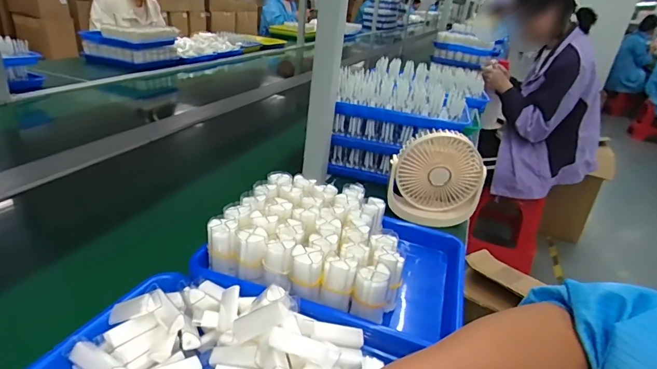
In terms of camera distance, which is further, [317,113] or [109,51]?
[109,51]

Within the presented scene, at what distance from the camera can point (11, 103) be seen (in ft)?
3.563

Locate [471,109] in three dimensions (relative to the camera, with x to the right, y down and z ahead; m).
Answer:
(0.336, -0.178, 0.946)

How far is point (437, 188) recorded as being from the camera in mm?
711

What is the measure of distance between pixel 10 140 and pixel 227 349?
109.7 centimetres

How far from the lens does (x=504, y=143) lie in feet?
5.028

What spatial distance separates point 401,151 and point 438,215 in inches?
5.59

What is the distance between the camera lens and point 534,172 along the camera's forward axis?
1.556 metres

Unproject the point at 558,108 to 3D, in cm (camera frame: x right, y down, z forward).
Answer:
(76.3, -25.3, 133.7)

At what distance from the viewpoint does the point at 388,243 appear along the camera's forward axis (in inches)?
19.35

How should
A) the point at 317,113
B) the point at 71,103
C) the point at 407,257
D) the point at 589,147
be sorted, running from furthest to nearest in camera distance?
the point at 589,147 > the point at 71,103 > the point at 317,113 > the point at 407,257

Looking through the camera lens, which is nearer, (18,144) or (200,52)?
(18,144)

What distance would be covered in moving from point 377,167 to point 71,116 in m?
1.089

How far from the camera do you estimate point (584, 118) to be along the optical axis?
1329 mm

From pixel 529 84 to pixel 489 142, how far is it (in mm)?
313

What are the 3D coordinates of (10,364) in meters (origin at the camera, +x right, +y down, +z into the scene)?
(-0.482, 0.272, 0.610)

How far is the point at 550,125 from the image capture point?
139.1 centimetres

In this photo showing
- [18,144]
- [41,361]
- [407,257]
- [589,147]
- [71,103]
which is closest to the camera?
[41,361]

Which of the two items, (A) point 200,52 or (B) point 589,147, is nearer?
(B) point 589,147

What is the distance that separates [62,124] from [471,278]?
4.347ft

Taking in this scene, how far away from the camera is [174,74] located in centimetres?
168.7

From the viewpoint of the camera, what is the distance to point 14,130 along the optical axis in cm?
111.0

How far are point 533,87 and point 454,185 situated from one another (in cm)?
88.2
